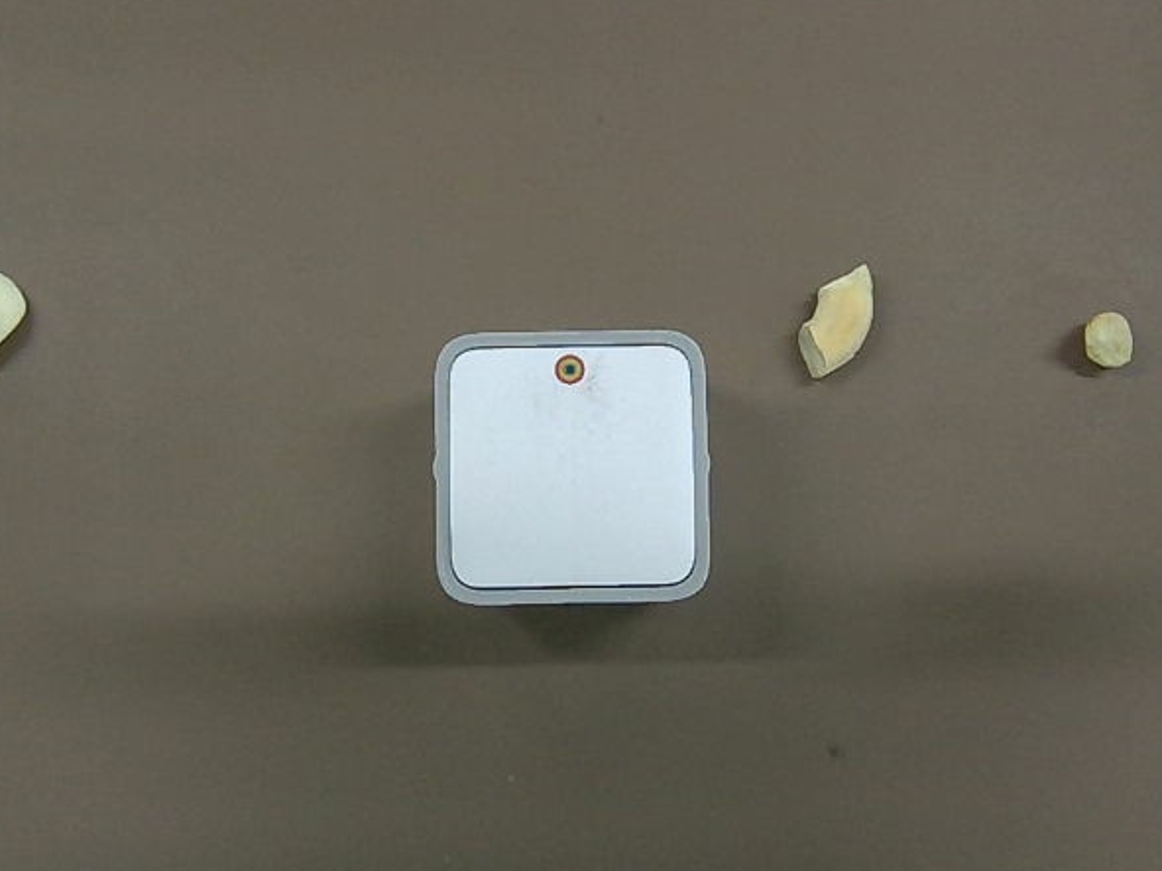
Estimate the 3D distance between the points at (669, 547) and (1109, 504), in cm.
31.0
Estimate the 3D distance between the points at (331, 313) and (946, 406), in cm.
39.7
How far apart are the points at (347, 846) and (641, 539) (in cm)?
28.5
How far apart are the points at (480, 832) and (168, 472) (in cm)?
29.9
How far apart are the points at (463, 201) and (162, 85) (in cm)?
21.2
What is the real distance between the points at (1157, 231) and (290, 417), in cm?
57.1
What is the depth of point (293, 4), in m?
0.887
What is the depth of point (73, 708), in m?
0.840
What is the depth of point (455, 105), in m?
0.881
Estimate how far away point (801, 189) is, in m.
0.875
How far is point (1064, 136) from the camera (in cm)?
87.6
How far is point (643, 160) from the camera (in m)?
0.877
